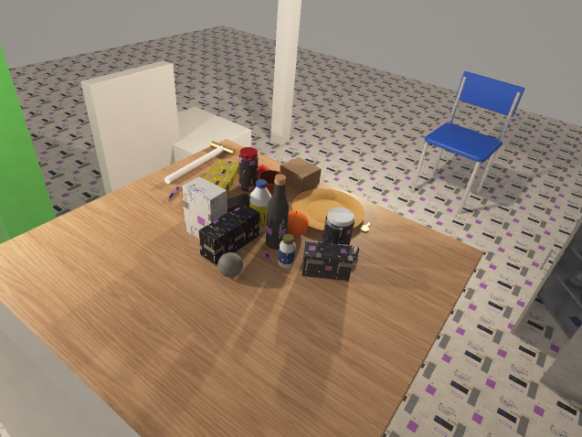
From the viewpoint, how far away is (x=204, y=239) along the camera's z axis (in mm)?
1146

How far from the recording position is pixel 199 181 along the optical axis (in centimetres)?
120.2

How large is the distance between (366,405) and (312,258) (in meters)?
0.387

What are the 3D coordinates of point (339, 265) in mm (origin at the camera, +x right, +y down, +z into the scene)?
(130, 126, 1129)

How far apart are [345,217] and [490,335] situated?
58.84 inches

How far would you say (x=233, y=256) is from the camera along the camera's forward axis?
3.628 ft

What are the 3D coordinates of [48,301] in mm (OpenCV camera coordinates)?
(-589, 201, 1023)

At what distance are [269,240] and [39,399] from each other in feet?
2.426

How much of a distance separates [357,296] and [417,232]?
0.373 m

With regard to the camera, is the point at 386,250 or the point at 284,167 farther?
the point at 284,167

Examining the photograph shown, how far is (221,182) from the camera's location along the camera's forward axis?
143.6 cm

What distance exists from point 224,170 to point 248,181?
11.9cm

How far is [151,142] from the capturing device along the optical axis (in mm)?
2686

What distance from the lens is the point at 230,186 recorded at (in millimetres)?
1473

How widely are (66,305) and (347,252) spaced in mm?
717

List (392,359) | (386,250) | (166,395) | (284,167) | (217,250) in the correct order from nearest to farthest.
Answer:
(166,395), (392,359), (217,250), (386,250), (284,167)

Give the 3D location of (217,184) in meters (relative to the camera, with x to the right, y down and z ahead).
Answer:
(-0.247, -0.116, 1.425)

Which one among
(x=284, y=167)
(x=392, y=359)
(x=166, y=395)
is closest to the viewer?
(x=166, y=395)

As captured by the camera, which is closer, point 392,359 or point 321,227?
point 392,359

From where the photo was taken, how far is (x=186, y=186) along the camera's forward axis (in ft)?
3.864

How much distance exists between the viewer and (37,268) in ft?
3.629

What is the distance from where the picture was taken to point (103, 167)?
252.0cm

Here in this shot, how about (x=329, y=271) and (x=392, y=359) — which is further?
(x=329, y=271)
